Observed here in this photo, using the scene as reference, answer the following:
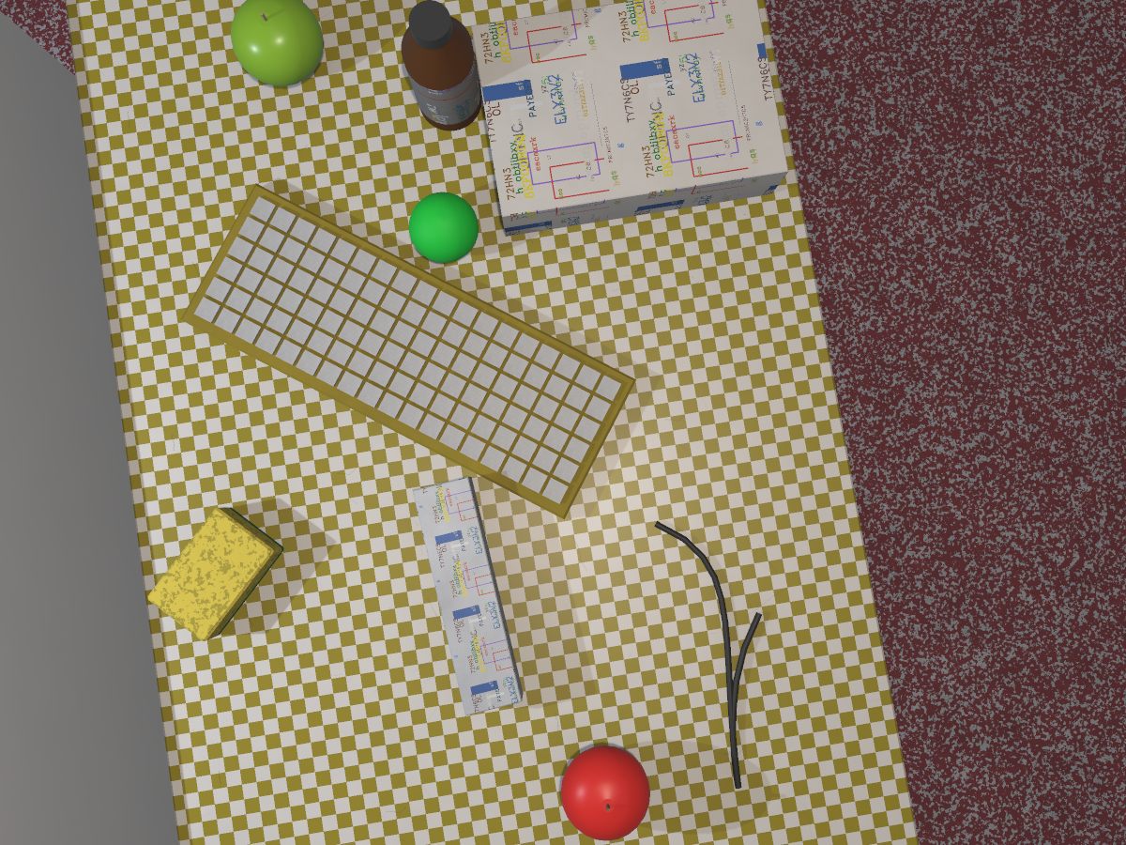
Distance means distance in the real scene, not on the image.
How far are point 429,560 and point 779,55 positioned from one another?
4.427 ft

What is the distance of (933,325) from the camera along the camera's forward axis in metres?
1.73

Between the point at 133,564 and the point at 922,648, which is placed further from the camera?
the point at 922,648

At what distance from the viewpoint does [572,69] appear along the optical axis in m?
0.78

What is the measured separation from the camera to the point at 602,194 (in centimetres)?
76.9

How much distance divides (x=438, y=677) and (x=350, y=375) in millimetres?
259

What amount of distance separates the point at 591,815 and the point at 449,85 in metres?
0.56

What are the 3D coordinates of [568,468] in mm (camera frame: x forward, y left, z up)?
(799, -4, -38)

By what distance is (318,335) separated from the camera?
0.80 m

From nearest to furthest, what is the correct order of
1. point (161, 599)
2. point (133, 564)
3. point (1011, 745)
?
1. point (161, 599)
2. point (133, 564)
3. point (1011, 745)

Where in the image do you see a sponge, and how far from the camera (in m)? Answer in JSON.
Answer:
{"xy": [215, 573], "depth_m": 0.774}

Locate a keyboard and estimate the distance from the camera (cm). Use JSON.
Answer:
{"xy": [409, 350], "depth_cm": 80.7}

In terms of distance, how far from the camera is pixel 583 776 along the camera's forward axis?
29.35 inches

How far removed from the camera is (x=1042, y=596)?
170.4cm

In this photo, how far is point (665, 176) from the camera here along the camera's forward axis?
770mm

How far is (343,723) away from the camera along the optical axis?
80.0 cm

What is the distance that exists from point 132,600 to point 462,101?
27.05 inches

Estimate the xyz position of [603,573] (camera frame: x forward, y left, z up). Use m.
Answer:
(0.811, -0.034, -0.125)

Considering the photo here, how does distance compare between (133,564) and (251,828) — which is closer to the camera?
(251,828)
